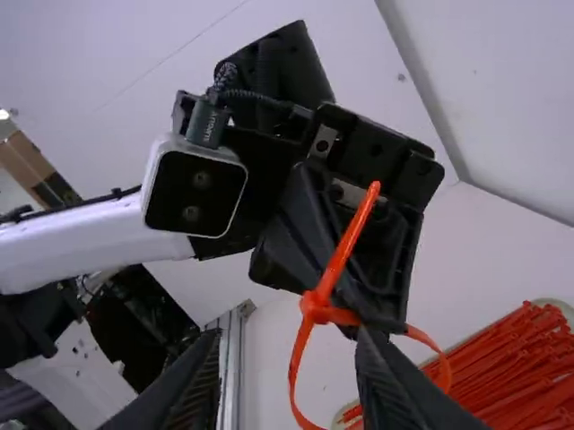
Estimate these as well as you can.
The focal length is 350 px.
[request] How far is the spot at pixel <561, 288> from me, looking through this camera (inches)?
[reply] I'd say 19.9 in.
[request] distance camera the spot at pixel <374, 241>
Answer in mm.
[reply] Maybe 159 mm.
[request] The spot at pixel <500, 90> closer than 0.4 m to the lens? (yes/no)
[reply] No
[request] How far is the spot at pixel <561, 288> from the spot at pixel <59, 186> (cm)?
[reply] Approximately 295.3 cm.
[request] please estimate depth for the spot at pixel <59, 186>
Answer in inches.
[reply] About 101.2 in.
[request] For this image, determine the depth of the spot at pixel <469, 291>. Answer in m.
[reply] The camera is 0.592 m from the spot at pixel <469, 291>.
